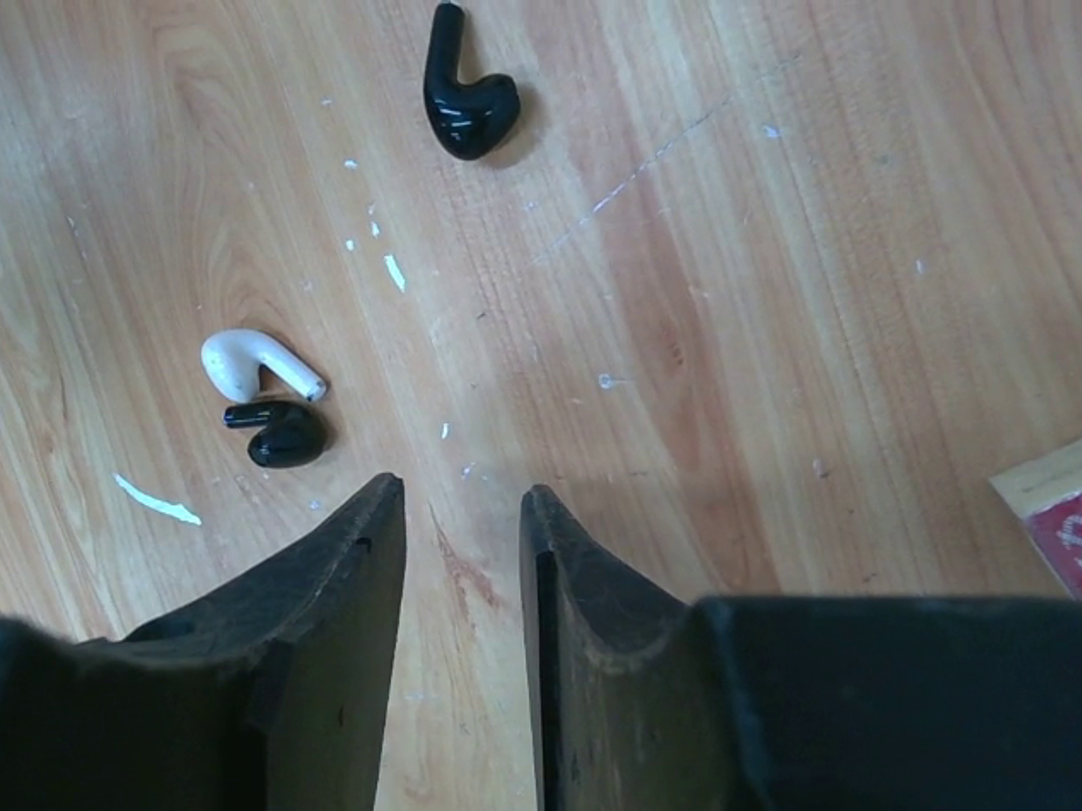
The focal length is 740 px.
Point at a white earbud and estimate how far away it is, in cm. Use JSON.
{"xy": [238, 350], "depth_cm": 17.9}
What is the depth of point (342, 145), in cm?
16.7
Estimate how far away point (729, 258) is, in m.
0.140
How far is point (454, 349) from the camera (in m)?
0.167
